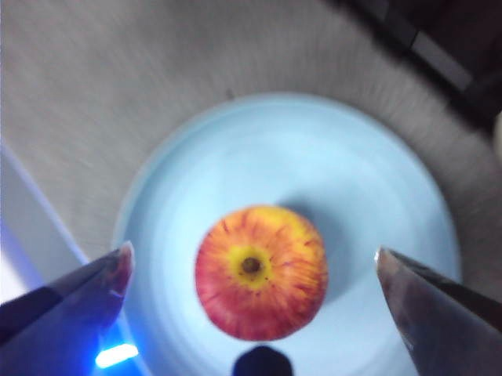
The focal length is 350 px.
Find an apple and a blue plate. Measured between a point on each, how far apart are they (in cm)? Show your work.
Apple: pixel (262, 268), depth: about 16.3 cm
Blue plate: pixel (307, 154), depth: about 22.7 cm
Offset across the image: about 6.6 cm
Depth offset = 22.7 - 16.3 = 6.4 cm
Straight-line distance = sqrt(offset across the image^2 + depth offset^2) = sqrt(6.6^2 + 6.4^2) = 9.2 cm
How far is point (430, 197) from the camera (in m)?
0.201
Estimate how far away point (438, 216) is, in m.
0.200
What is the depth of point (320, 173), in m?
0.226
